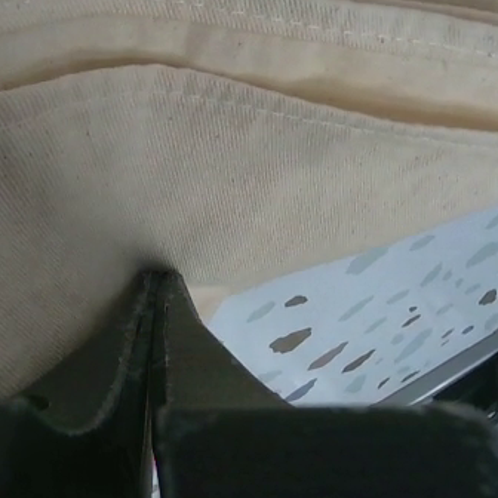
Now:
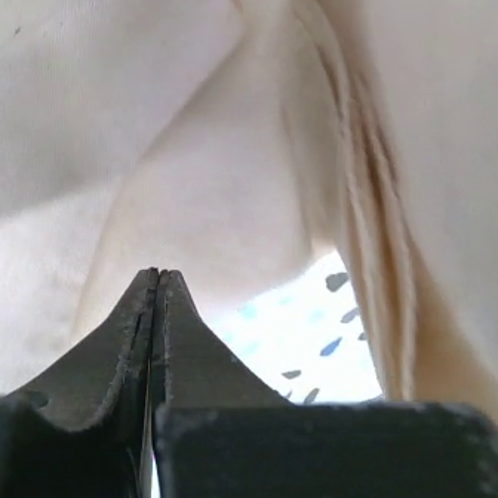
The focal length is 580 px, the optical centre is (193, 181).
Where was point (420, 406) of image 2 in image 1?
on the gripper
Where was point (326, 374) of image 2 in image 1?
hidden
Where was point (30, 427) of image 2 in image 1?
on the gripper
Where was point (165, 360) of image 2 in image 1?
on the gripper
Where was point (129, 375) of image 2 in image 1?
on the gripper
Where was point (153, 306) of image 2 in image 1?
on the gripper
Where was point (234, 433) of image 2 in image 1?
on the gripper
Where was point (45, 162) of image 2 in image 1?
out of view
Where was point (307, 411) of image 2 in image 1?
on the gripper
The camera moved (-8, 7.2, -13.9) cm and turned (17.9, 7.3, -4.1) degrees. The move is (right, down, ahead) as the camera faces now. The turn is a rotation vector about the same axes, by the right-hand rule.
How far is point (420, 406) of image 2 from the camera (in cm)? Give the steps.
In image 1: it moves with the camera, so can't triangulate
Depth by eye ≈ 3.4 cm
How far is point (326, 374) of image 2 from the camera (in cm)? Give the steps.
In image 1: hidden, so can't triangulate
Depth by eye ≈ 37.8 cm
